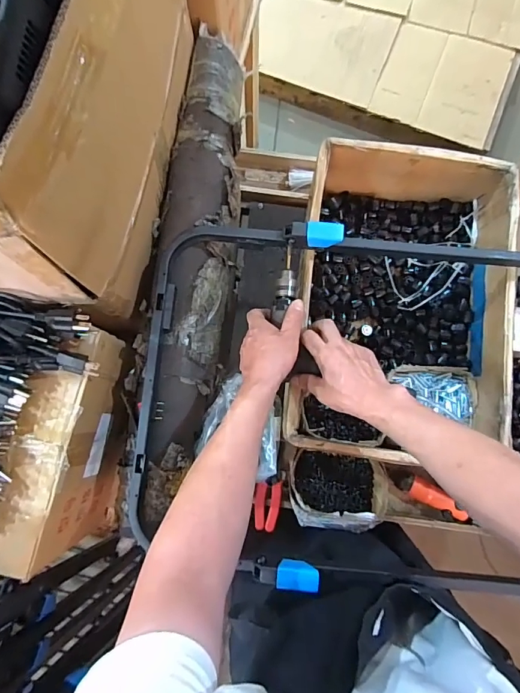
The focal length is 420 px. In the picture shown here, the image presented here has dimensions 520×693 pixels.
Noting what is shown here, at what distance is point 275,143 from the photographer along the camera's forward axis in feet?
5.576

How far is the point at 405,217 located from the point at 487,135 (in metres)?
1.080

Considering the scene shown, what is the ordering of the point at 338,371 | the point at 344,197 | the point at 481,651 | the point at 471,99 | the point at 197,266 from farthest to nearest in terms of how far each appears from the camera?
1. the point at 471,99
2. the point at 344,197
3. the point at 197,266
4. the point at 338,371
5. the point at 481,651

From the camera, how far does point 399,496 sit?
847mm

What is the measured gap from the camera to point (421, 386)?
2.514 ft

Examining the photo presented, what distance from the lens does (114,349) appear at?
0.656m

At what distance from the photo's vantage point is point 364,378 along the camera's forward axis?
1.812ft

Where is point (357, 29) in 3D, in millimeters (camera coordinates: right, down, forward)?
(388, -1262, 1654)

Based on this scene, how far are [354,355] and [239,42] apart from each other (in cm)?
80.3

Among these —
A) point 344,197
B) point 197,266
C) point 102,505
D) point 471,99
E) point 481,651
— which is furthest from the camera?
point 471,99

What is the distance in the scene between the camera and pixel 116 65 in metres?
0.446

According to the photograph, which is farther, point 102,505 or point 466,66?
point 466,66

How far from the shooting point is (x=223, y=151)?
0.717 m

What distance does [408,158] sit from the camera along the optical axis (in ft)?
2.415

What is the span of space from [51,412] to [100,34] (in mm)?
449

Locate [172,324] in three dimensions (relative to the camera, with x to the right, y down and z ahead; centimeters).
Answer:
(-13.6, -3.4, 65.0)

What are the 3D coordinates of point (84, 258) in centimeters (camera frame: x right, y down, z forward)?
(-20.9, -10.5, 49.6)

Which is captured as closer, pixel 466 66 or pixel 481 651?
pixel 481 651

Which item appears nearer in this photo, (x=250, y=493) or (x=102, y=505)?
(x=250, y=493)

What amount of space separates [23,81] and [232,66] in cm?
53.9

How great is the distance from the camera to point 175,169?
2.260 ft

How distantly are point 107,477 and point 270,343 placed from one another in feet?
1.365

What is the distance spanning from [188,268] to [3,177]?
0.348m
